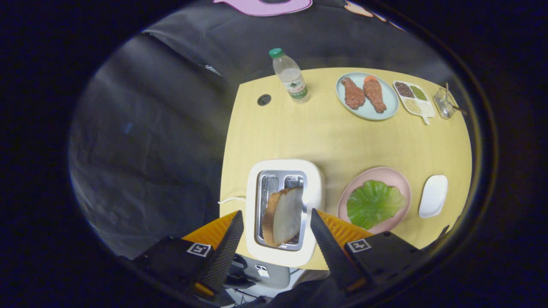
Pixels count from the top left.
The z-distance from the camera to the surface at (251, 191) is 9 in.
The surface at (198, 89) has a depth from the camera of 19 in.
The surface at (293, 134) sits 16 in from the camera.
